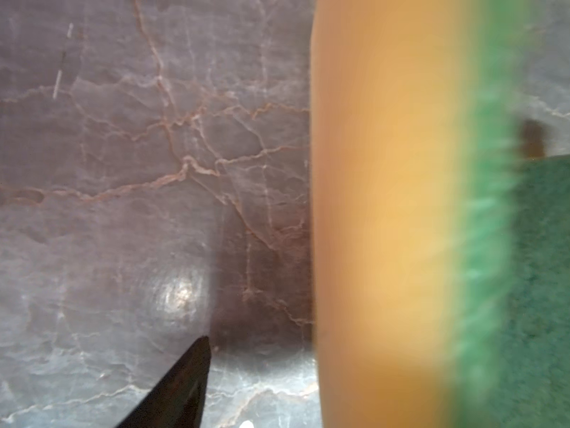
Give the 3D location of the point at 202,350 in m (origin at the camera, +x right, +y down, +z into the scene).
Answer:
(-0.030, 0.047, 0.090)

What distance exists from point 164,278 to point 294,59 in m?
0.095

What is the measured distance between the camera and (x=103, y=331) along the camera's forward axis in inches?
3.96

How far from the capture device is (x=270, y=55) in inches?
3.56

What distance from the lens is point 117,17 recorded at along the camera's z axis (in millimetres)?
87

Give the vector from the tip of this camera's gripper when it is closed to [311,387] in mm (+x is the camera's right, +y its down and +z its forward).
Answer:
(9, 23, 12)

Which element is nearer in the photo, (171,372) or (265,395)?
(171,372)

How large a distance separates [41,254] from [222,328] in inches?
2.93

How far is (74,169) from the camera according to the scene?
0.092m

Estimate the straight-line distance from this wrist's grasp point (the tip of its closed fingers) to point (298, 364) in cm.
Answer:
1.7

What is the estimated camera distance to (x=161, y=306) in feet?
0.329

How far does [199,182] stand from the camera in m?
0.095

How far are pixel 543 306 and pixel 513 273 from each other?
0.017 m

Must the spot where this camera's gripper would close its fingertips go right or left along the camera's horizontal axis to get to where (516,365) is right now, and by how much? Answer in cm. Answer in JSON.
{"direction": "right", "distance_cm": 8.1}

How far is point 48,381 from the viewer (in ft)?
0.334

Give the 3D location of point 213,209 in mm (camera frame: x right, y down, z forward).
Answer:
(-28, -2, 97)

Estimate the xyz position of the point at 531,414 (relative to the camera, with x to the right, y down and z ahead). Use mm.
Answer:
(93, 71, 88)

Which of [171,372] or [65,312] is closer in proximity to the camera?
[171,372]

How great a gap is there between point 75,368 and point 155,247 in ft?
0.192

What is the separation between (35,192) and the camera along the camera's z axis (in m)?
0.093

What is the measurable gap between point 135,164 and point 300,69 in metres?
0.071

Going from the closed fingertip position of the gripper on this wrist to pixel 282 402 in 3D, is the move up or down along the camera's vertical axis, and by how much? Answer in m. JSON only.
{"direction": "down", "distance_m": 0.029}

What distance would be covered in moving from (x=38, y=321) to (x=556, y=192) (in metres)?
0.198

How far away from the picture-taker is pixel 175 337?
10.2 cm
